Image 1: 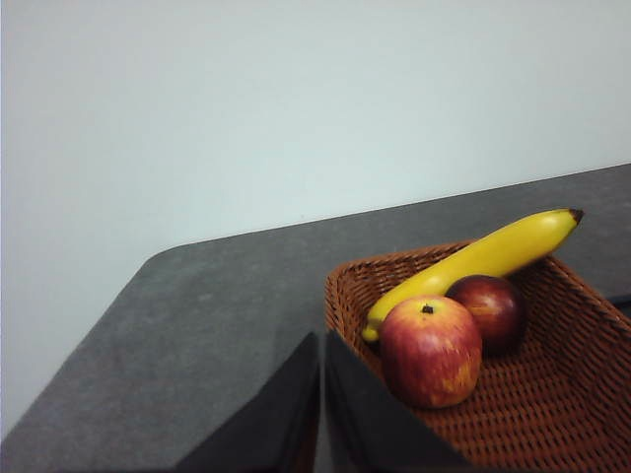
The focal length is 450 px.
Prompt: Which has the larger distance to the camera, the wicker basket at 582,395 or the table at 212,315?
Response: The table

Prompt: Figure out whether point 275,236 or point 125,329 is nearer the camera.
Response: Point 125,329

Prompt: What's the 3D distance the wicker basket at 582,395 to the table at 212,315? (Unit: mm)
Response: 368 mm

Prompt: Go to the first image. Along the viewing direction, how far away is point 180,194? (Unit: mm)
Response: 713 mm

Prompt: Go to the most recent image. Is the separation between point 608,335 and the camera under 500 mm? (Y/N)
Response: Y

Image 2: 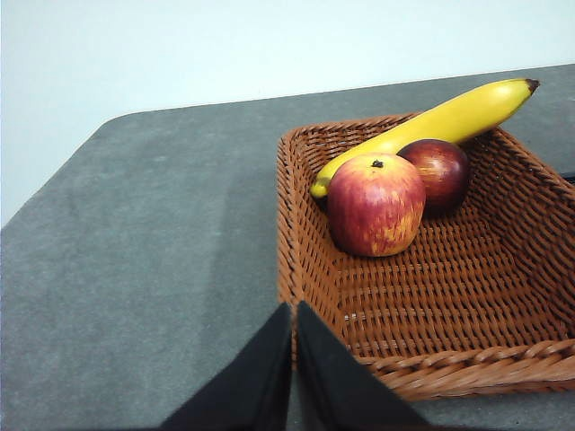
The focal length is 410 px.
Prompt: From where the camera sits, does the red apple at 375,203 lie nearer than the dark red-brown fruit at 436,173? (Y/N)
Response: Y

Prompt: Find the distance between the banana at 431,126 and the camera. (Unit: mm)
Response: 354 mm

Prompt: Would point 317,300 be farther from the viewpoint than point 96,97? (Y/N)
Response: N

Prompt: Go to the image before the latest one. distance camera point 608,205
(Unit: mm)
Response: 608 mm

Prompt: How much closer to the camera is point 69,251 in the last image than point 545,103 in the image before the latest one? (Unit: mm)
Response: 337 mm

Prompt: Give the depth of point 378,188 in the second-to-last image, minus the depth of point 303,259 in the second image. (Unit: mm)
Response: 498 mm

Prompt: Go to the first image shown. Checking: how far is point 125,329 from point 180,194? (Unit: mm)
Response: 262 mm

